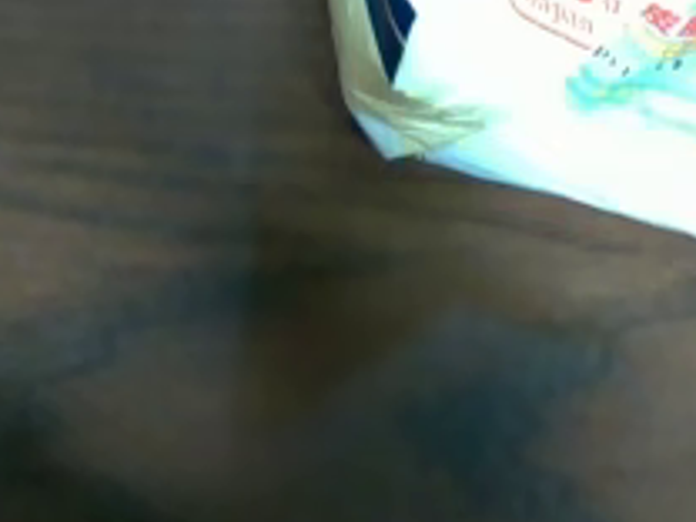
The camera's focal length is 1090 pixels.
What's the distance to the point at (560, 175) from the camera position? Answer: 19 centimeters
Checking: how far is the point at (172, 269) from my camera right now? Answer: 20 centimeters
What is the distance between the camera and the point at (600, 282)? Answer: 21 centimeters
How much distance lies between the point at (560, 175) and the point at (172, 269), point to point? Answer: 7 centimeters
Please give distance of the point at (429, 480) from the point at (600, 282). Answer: 5 centimeters
